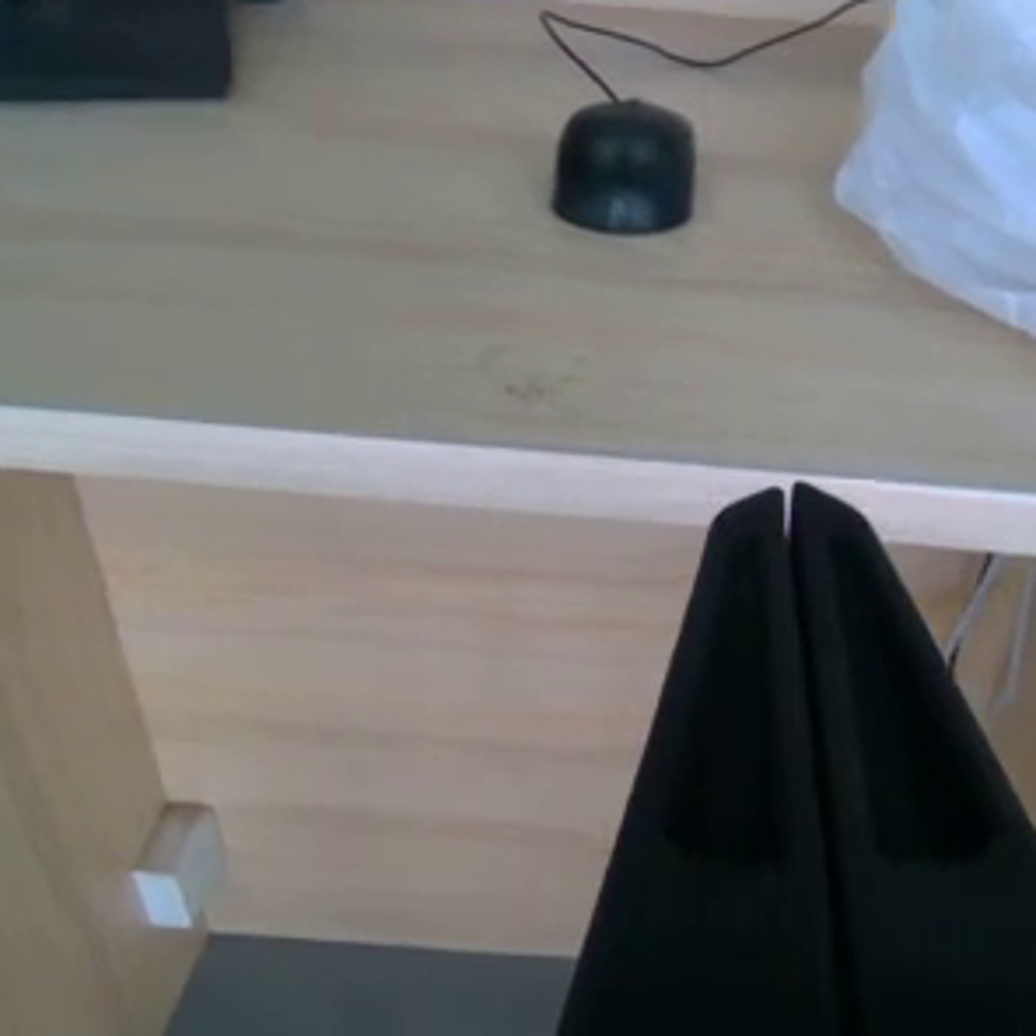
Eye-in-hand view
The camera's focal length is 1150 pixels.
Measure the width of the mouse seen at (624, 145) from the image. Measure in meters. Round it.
0.05
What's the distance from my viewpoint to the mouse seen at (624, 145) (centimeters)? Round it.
40
